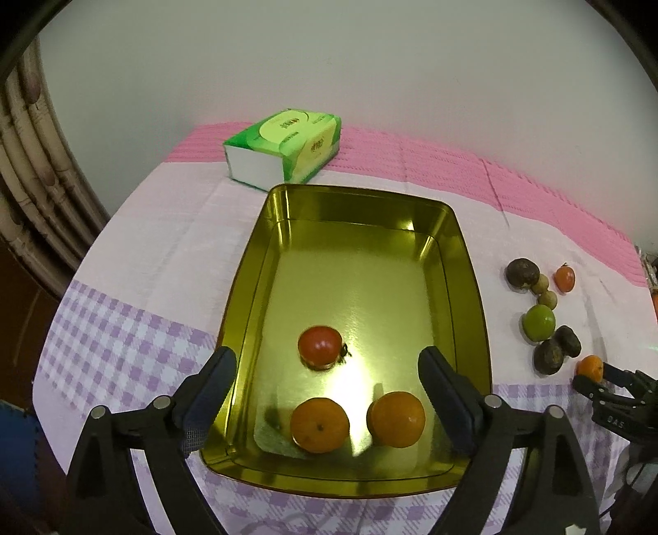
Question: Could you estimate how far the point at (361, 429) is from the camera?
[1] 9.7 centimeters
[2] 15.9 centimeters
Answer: [2] 15.9 centimeters

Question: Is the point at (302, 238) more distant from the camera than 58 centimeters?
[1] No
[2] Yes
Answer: [1] No

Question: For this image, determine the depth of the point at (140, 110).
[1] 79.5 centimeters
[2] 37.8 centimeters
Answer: [2] 37.8 centimeters

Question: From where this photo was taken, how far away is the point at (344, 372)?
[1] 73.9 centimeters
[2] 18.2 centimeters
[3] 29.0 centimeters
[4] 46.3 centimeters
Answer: [2] 18.2 centimeters

